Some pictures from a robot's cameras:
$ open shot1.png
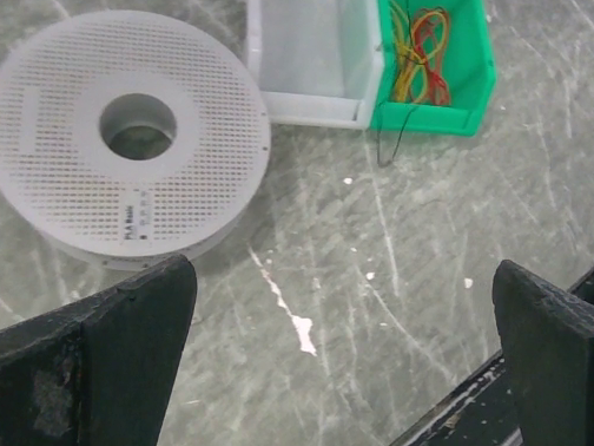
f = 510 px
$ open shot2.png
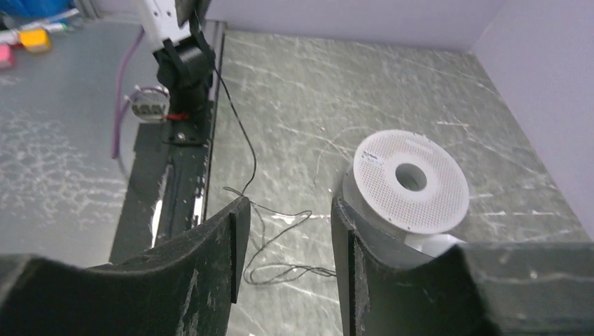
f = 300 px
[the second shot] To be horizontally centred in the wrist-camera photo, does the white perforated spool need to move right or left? left
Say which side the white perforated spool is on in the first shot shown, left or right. left
